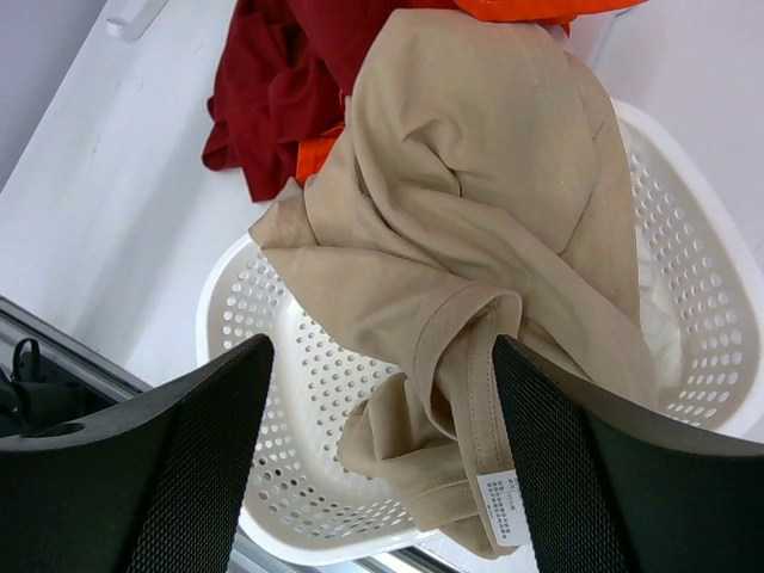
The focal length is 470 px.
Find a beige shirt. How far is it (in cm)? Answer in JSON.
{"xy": [466, 215], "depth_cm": 24.8}
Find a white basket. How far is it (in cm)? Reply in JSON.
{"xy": [312, 512], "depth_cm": 33.1}
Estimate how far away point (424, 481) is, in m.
0.239
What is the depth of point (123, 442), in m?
0.070
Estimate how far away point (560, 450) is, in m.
0.095
